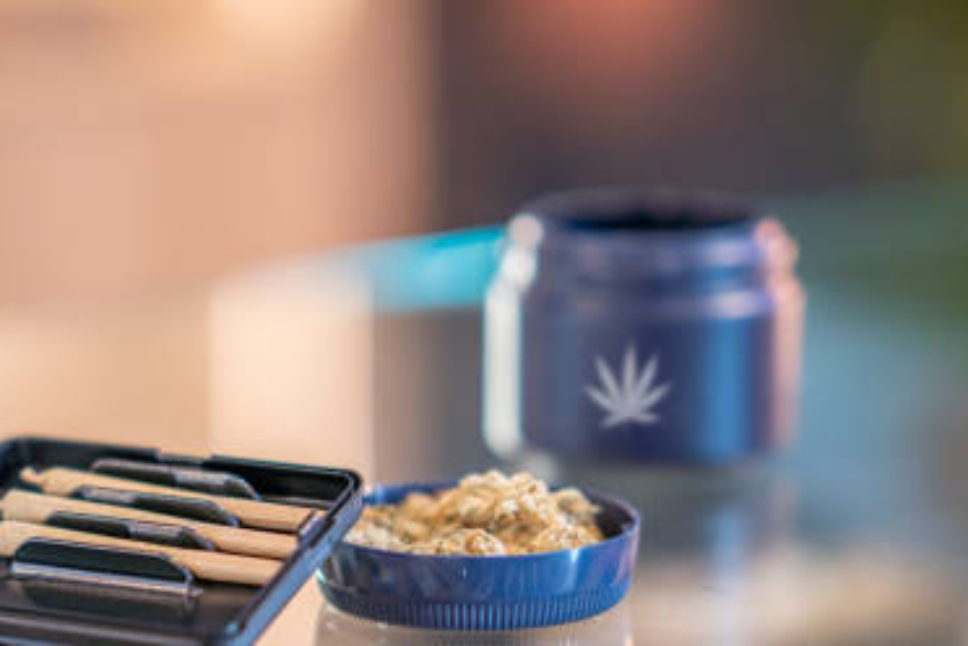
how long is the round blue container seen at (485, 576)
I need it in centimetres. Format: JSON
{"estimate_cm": 5.5}

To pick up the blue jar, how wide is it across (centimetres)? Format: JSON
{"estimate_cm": 6.7}

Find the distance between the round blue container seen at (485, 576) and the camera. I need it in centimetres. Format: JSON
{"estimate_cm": 55.7}

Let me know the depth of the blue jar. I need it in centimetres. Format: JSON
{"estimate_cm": 65.1}

